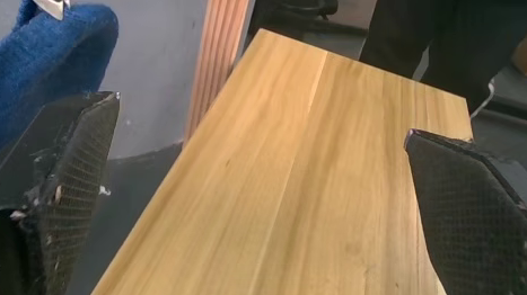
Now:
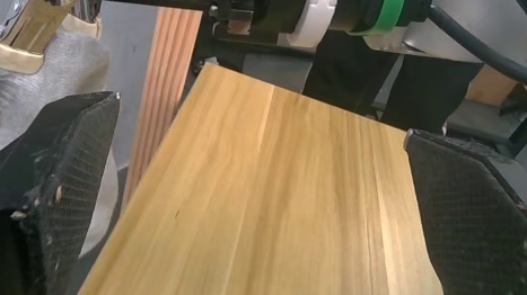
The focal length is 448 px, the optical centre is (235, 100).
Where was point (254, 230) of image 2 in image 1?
[301, 181]
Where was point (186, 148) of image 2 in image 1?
[238, 105]
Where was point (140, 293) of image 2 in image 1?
[191, 228]
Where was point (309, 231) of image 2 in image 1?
[356, 185]
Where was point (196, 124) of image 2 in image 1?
[249, 84]
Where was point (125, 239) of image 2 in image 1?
[179, 181]
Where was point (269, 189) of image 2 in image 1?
[317, 145]
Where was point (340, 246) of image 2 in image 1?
[387, 200]
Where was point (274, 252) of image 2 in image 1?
[320, 202]
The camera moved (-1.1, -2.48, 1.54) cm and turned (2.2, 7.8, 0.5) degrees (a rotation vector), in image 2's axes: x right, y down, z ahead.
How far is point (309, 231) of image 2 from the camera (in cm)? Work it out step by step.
Match in image 1: (356, 185)
Lens distortion: small
Without the rotation = (356, 185) rotated by (-2.2, -7.8, -0.5) degrees = (294, 200)
Parallax in y = 200 - 231 = -31 px
Pixels from centre = 200 - 100 = 100 px
Depth = (focal length × move down - pixels from centre × move ahead) / parallax = (448 × (-2.48) - 100 × 1.54) / (-31) = (-1111.04 - 154) / (-31) = -1265.04 / (-31) = 40.8 cm
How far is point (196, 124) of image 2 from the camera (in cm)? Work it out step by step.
Match in image 1: (249, 84)
Lens distortion: small
Without the rotation = (249, 84) rotated by (-2.2, -7.8, -0.5) degrees = (188, 101)
Parallax in y = 101 - 124 = -23 px
Pixels from centre = 101 - 100 = 1 px
Depth = (focal length × move down - pixels from centre × move ahead) / parallax = (448 × (-2.48) - 1 × 1.54) / (-23) = (-1111.04 - 1.54) / (-23) = -1112.58 / (-23) = 48.4 cm
